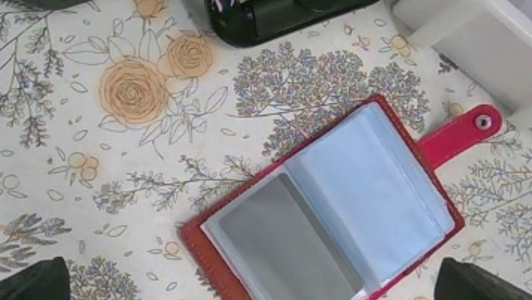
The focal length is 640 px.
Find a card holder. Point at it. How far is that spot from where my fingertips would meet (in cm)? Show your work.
Where the fingertips would meet: pixel (255, 277), depth ≈ 14.9 cm
Card holder: pixel (303, 245), depth ≈ 37.8 cm
Ahead = object depth - fingertip depth = 37.8 - 14.9 = 22.9 cm
Right of the fingertips ≈ 2.4 cm
Down from the fingertips ≈ 1.0 cm
Total distance = √(ahead² + right² + down²) = √(22.9² + 2.4² + 1.0²) = 23.0 cm
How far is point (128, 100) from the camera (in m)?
0.37
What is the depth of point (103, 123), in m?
0.36
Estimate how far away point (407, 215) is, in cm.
40.0
